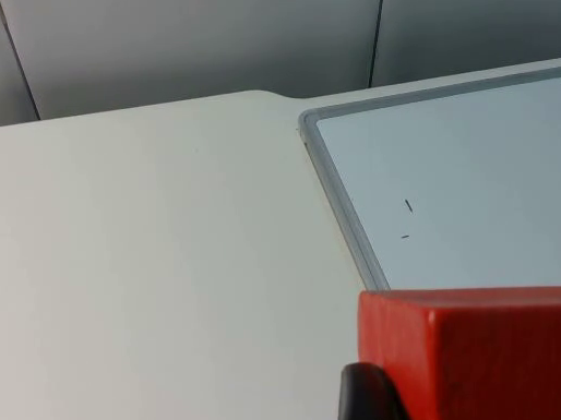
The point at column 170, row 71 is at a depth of 30.5 inches.
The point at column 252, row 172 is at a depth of 26.3 inches.
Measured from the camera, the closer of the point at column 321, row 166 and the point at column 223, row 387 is the point at column 223, row 387.
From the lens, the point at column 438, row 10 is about 30.7 inches away.
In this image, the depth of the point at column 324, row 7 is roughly 29.5 inches.
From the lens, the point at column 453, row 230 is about 23.8 inches away.
